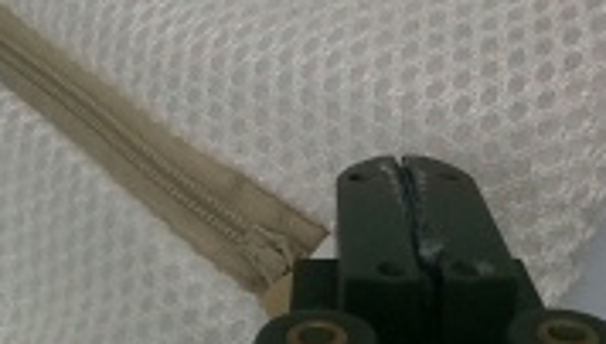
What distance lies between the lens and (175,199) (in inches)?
4.45

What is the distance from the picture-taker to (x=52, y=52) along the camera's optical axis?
0.458ft

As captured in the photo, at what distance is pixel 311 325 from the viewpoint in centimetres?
7.1

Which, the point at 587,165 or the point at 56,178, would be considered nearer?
the point at 587,165

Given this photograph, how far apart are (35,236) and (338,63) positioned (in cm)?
5.6

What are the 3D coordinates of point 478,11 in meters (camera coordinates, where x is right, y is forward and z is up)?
(0.027, 0.111, 0.024)

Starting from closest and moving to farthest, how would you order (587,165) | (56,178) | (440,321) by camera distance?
1. (440,321)
2. (587,165)
3. (56,178)

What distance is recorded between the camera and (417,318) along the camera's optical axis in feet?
0.242

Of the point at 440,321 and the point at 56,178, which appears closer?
the point at 440,321

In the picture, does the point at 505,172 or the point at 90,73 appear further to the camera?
the point at 90,73

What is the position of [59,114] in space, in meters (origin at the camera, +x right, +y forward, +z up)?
(-0.042, 0.132, 0.010)

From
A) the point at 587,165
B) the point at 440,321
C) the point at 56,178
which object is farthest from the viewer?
the point at 56,178

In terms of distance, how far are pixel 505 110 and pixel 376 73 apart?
2.1cm

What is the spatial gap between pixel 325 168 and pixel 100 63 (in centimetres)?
5.1

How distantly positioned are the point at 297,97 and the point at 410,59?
0.70 inches

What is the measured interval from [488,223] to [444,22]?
42 millimetres

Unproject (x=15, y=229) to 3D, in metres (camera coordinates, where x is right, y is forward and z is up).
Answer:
(-0.047, 0.124, -0.010)

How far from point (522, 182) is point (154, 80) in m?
0.064

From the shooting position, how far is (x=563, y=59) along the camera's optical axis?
99 millimetres

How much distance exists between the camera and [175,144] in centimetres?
11.9

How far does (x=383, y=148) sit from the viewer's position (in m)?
0.104

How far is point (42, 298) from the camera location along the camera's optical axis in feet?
0.379

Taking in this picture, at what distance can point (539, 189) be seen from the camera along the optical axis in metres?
0.095
